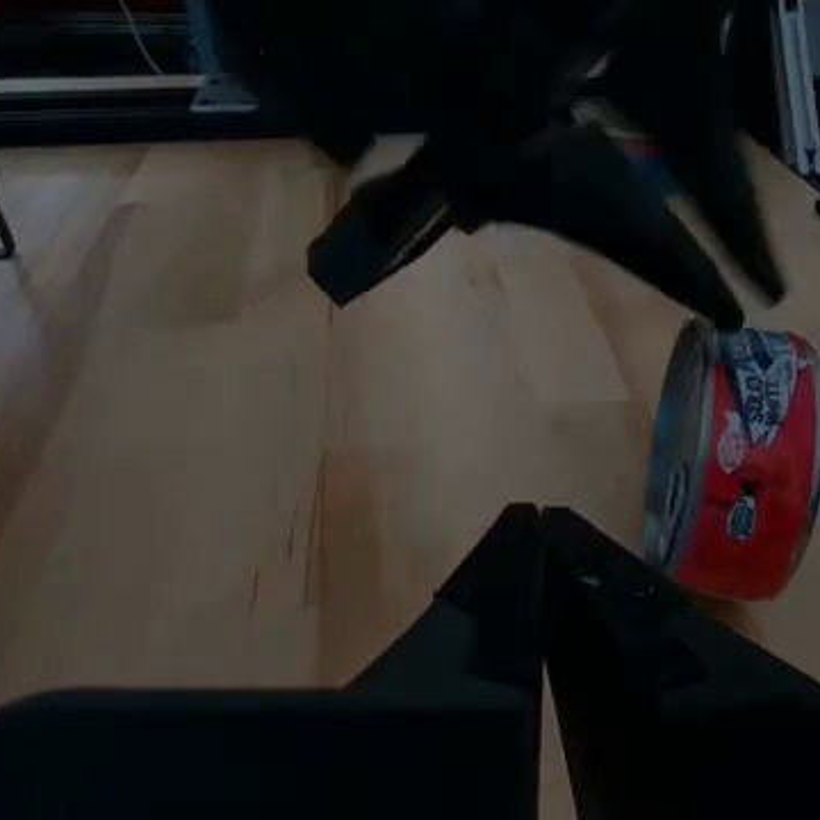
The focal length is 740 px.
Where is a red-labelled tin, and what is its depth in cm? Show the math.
Pixel: (739, 447)
Opposite edges: (718, 597), (756, 331)
Span in the image = sqrt((756 - 718)^2 + (597 - 331)^2) = 269 px
Real span ≈ 7.5 cm
Distance = focal length * real span / span in the image = 740 * 7.5 / 269 = 20.6 cm
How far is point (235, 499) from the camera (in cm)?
26.8
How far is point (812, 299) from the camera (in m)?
0.388
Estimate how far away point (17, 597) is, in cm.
23.3
